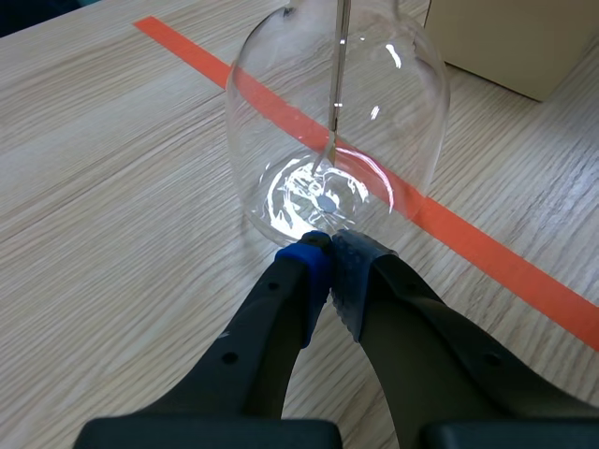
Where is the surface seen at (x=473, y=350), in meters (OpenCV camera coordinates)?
(0.037, 0.026, 0.080)

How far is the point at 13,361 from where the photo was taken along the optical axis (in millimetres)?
155

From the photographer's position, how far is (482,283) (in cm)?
16.9

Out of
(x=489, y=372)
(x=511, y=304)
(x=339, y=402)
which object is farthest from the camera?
(x=511, y=304)

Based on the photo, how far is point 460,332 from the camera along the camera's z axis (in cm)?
8.6

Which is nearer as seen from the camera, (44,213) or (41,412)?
(41,412)

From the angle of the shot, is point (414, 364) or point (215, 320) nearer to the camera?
point (414, 364)

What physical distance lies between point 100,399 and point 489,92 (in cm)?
28.3

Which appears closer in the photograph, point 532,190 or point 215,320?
point 215,320

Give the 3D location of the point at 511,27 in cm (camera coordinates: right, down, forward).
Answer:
(12.8, -12.6, 22.3)

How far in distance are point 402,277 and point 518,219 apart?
0.374ft

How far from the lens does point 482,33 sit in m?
0.236

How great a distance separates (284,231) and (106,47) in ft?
0.751

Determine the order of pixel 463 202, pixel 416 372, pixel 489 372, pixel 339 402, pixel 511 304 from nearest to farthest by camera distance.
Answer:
pixel 489 372 < pixel 416 372 < pixel 339 402 < pixel 511 304 < pixel 463 202

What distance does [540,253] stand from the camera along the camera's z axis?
0.177 metres

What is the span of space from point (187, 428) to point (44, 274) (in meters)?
0.171

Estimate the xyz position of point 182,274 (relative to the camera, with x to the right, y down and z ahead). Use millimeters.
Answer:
(-58, 20, 176)

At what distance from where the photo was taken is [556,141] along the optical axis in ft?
0.720

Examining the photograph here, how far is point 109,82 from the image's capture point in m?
0.264

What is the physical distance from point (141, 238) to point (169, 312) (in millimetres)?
46

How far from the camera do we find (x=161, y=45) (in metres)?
0.291

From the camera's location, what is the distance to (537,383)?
72 mm

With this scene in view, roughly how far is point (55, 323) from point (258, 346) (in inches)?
5.13
